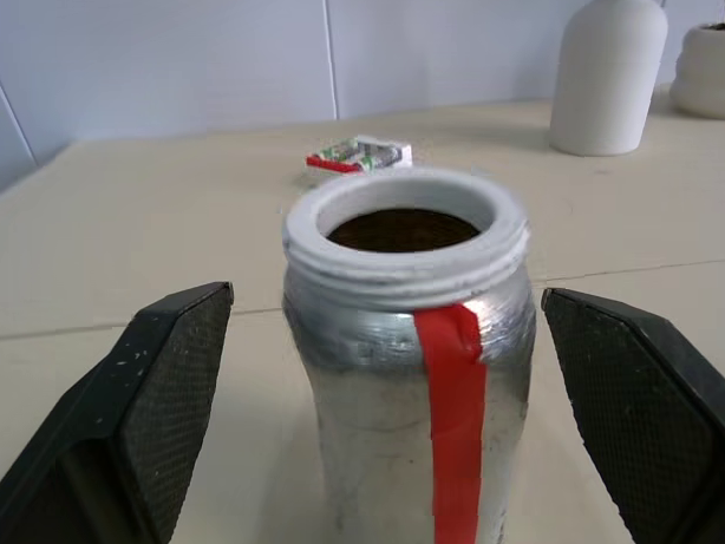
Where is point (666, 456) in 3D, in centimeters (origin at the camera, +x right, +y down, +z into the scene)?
(4.2, 2.6, 6.4)

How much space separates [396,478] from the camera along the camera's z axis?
90 millimetres

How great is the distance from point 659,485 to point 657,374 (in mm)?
16

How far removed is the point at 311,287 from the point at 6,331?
260 mm

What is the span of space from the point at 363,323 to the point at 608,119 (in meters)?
0.429

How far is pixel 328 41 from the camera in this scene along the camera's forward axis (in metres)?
0.586

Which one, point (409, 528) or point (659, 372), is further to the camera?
point (409, 528)

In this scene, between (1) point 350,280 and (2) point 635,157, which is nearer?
(1) point 350,280

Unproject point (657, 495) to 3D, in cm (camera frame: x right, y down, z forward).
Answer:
(4.2, 3.2, 6.6)

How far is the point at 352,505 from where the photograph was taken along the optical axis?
10.2 cm

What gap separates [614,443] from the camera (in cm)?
7.5

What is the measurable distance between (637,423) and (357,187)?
65 millimetres

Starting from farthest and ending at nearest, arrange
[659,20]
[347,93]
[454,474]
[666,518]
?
[347,93] → [659,20] → [454,474] → [666,518]

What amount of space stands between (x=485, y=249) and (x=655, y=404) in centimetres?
3.3

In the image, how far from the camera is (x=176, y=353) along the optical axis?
7.1cm

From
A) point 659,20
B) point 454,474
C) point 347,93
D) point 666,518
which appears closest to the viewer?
point 666,518

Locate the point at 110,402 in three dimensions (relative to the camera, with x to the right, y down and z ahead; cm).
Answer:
(-3.3, 1.7, 5.9)

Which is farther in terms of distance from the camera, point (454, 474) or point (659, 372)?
point (454, 474)

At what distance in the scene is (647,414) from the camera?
6.8 cm

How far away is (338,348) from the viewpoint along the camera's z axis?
7.7 centimetres

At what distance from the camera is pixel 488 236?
8.0 centimetres

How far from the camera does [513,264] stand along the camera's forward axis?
80 mm

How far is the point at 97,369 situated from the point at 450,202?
2.76 inches
